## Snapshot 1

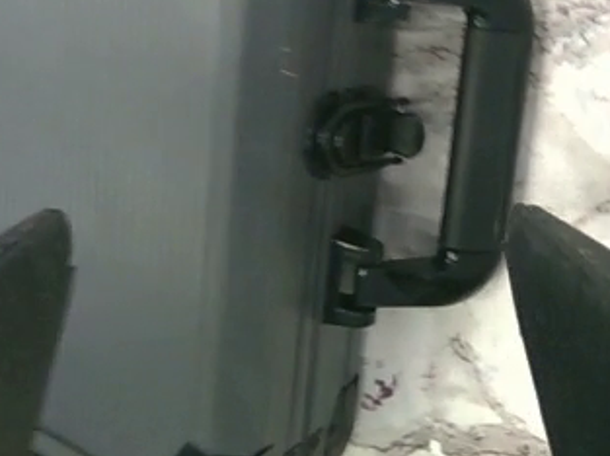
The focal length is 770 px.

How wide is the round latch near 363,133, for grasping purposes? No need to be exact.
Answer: 3 cm
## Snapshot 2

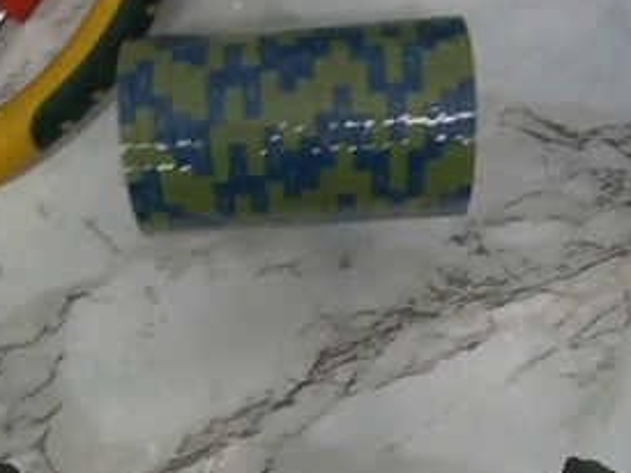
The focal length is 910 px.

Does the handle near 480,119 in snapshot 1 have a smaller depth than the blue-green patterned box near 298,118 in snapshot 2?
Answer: no
